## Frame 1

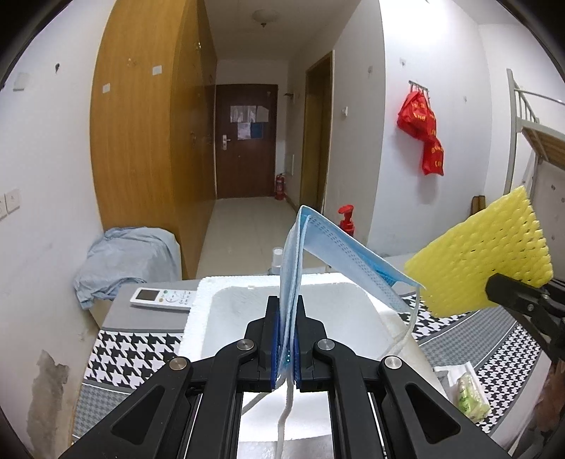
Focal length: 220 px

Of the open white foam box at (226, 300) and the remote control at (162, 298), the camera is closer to the open white foam box.
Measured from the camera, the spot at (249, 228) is 258.4 cm away.
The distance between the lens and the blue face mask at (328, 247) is 11.9 cm.
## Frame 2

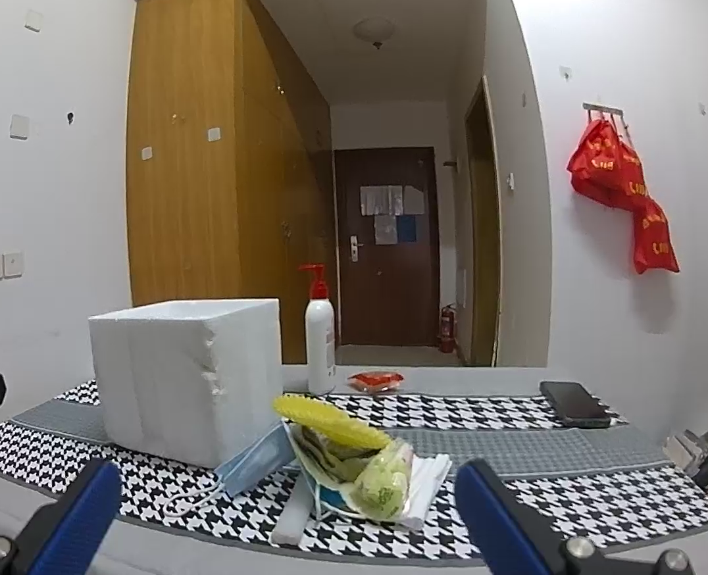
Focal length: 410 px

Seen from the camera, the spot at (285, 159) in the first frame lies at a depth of 352.3 cm.
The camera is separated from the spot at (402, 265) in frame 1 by 52.8 cm.
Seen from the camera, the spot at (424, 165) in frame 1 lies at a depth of 122.9 cm.
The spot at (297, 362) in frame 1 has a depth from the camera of 7.5 cm.
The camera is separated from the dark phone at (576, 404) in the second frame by 50.2 cm.
